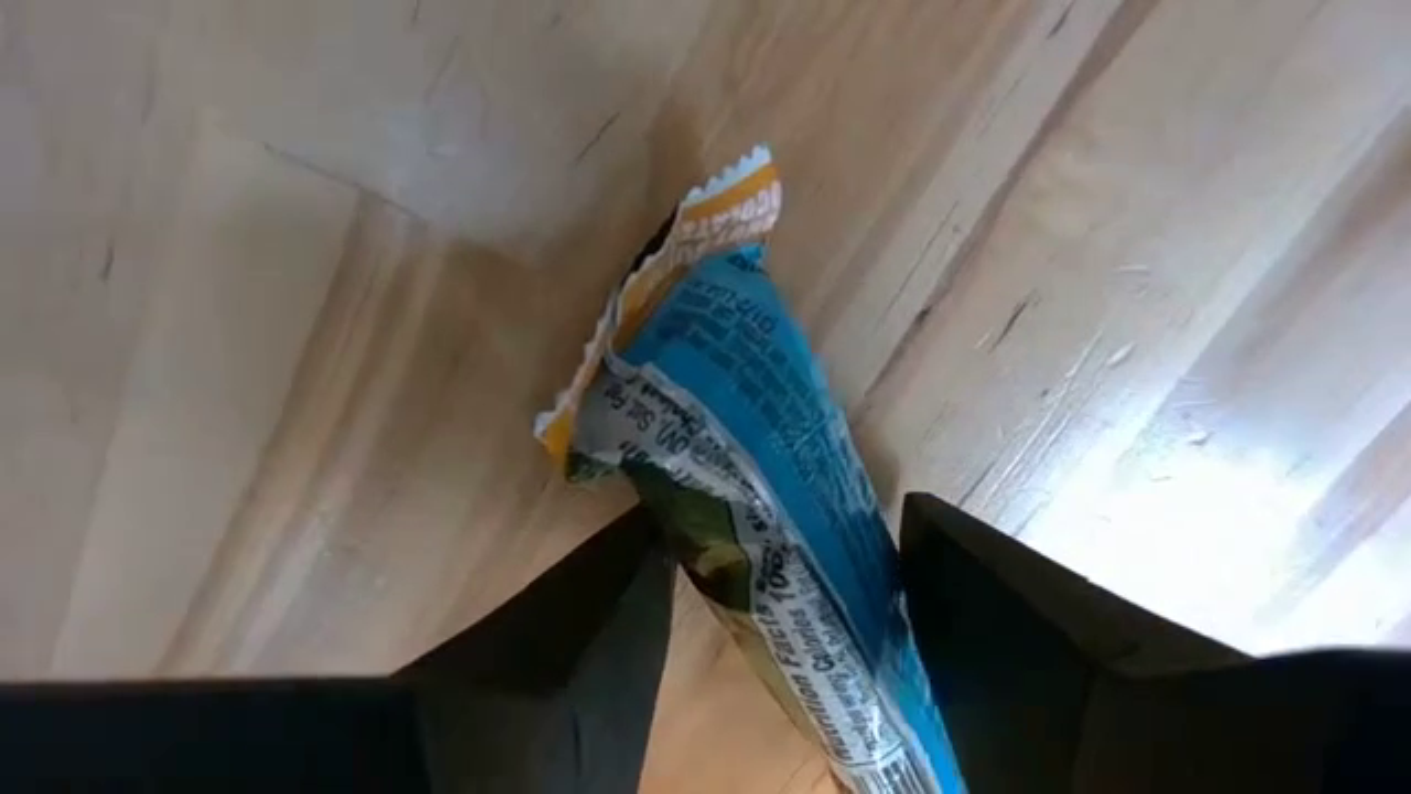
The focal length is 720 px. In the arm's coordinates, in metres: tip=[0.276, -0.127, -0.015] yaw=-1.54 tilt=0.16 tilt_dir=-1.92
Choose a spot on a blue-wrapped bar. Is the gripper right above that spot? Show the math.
Blue-wrapped bar: at (739, 442)
Going straight down, the gripper lands at: (785, 518)
Offset right in the picture ≈ -0.011 m
Offset up in the picture ≈ 0.024 m
Picture right, in the arm's axes = (cos(yaw), sin(yaw)) = (cos(-1.54), sin(-1.54)) = (0.031, -1.000)
Picture up, in the arm's axes = (-sin(yaw), cos(yaw)) = (1.000, 0.031)
Move = offset right × picture right + offset up × picture up = -0.011 × (0.031, -1.000) + 0.024 × (1.000, 0.031) = (0.024, 0.012) m
New position = tip + move = (0.276, -0.127) + (0.024, 0.012) = (0.300, -0.115) m
Distance to move = √(0.024² + 0.012²) = 0.027 m
Lined up (within 0.02 m)? 0.027 ≥ 0.02, so no
